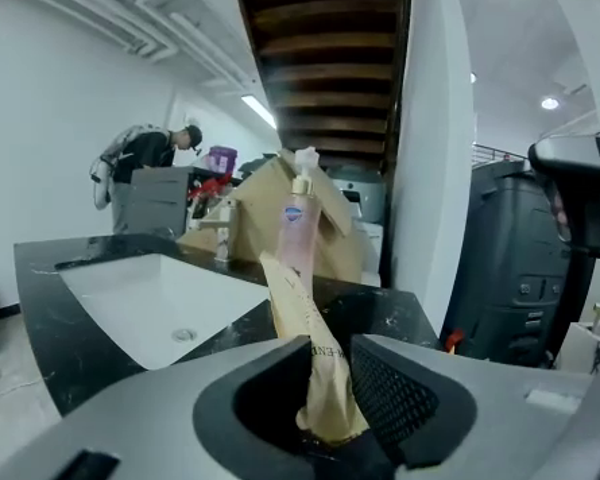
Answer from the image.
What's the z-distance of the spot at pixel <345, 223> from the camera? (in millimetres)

530 mm

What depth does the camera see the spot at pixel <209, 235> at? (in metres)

0.660 m

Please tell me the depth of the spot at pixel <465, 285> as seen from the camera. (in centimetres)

67.0 cm

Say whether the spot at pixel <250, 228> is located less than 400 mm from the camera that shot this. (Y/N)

N

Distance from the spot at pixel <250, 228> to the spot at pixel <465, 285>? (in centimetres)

85.9 cm

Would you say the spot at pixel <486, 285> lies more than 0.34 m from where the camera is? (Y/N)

Y

